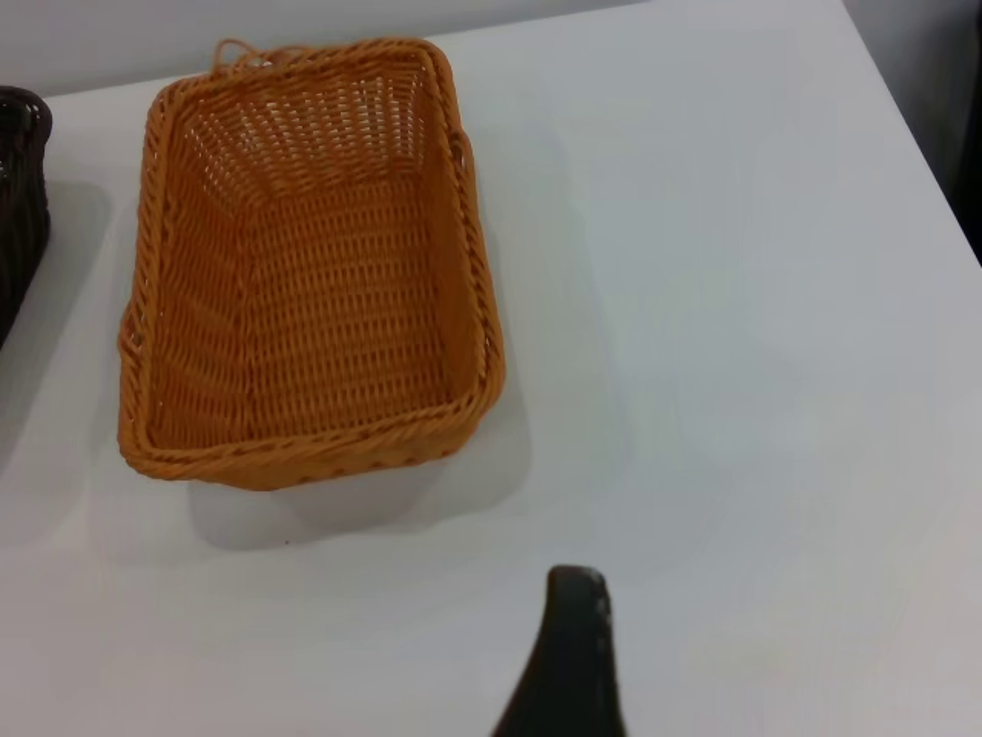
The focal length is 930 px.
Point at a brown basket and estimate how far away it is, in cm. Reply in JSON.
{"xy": [306, 294], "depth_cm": 60.0}
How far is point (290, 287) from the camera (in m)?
0.604
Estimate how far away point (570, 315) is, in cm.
57.3
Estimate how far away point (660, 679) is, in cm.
45.4
